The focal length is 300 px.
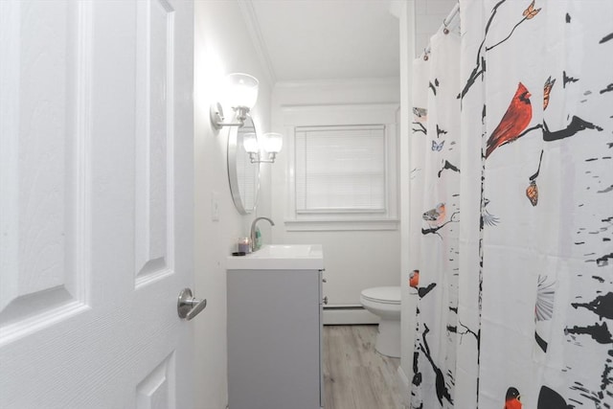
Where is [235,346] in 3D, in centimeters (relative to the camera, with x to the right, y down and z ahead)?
(-38, 75, 160)

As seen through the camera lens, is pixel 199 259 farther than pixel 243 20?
No

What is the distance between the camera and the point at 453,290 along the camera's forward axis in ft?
4.20

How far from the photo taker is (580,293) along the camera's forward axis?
1.84 feet

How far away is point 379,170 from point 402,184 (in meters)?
1.30

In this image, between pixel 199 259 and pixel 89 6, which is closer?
pixel 89 6

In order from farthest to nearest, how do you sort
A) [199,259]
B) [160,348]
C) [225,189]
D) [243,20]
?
[243,20]
[225,189]
[199,259]
[160,348]

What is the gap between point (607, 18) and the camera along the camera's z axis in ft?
1.74

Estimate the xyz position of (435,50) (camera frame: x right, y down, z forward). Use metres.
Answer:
(0.60, -0.72, 1.40)

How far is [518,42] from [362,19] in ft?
5.52

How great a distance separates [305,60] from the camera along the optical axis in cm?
276

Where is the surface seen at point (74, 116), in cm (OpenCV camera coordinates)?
(-31, -12, 41)

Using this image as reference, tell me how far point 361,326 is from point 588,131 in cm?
284

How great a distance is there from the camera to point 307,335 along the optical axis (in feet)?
5.22

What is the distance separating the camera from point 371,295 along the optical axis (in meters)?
2.42

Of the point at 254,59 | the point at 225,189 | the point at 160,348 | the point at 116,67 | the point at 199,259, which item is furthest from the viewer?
the point at 254,59

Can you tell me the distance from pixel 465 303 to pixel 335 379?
1.37 metres

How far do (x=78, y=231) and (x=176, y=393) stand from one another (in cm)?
46

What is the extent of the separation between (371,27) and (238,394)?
8.50 ft

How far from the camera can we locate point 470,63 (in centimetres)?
100

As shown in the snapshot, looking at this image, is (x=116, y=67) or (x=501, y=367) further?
(x=501, y=367)

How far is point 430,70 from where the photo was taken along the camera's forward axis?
56.7 inches

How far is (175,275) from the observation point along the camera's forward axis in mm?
679
